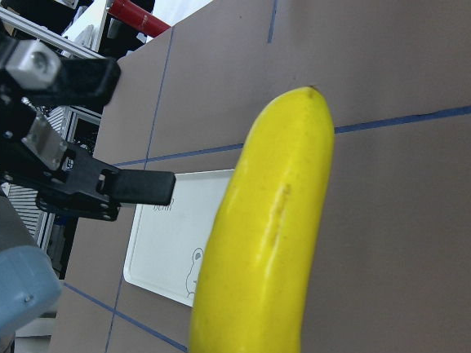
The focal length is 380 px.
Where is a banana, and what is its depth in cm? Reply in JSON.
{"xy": [252, 283], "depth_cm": 12.7}
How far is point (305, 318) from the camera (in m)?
0.532
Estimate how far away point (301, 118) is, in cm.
15.9
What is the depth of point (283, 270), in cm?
13.1
